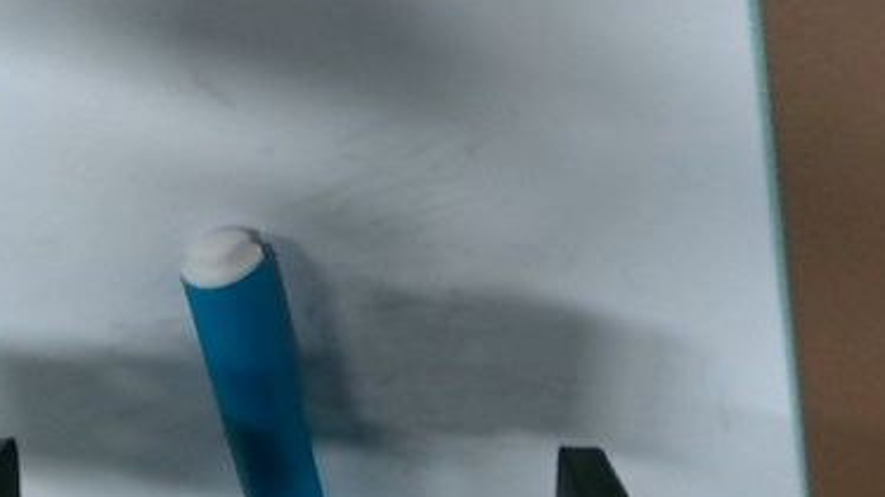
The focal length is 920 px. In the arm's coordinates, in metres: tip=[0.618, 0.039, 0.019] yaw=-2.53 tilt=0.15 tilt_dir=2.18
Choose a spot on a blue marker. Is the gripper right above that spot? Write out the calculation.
Blue marker: at (268, 450)
Going straight down, the gripper lands at: (298, 431)
Error right in the picture ≈ -0.005 m
Error up in the picture ≈ -0.002 m
Picture right, in the arm's axes = (cos(yaw), sin(yaw)) = (cos(-2.53), sin(-2.53)) = (-0.819, -0.574)
Picture up, in the arm's axes = (-sin(yaw), cos(yaw)) = (0.574, -0.819)
Move = error right · picture right + error up · picture up = -0.005 · (-0.819, -0.574) + (-0.002) · (0.574, -0.819) = (0.003, 0.005) m
New position = tip + move = (0.618, 0.039) + (0.003, 0.005) = (0.621, 0.044) m
Distance to move = √(0.003² + 0.005²) = 0.006 m
Lined up (within 0.02 m)? 0.006 < 0.02, so yes
